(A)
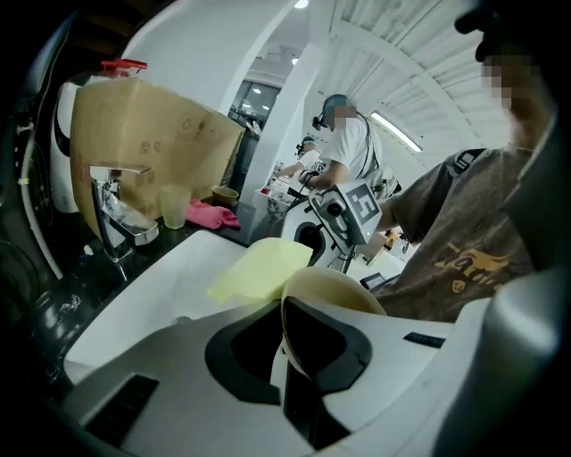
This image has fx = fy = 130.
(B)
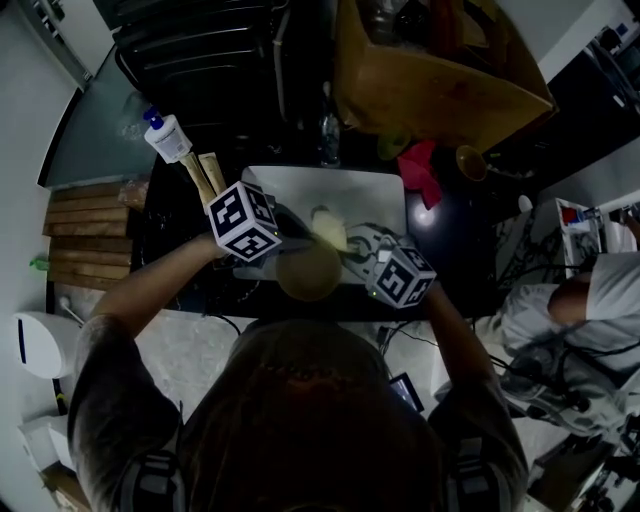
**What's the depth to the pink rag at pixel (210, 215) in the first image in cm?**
35.4

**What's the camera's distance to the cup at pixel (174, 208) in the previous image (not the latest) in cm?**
27.0

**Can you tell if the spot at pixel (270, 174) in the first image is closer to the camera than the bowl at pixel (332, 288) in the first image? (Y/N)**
N.

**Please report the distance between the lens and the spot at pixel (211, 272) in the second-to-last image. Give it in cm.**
25.8

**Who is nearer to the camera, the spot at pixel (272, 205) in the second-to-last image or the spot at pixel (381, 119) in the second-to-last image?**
spot at pixel (272, 205) in the second-to-last image

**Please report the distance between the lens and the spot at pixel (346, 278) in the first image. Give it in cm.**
13.3

